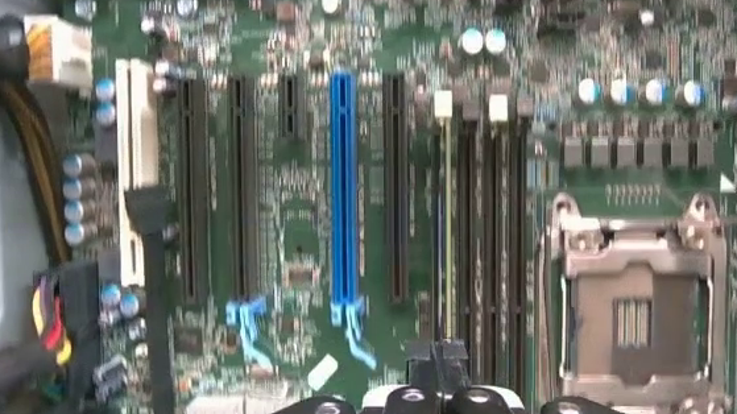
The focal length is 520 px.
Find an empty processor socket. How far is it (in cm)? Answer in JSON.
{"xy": [633, 319], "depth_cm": 20.8}
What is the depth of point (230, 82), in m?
0.205
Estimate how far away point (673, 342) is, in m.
0.208
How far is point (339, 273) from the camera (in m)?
0.203
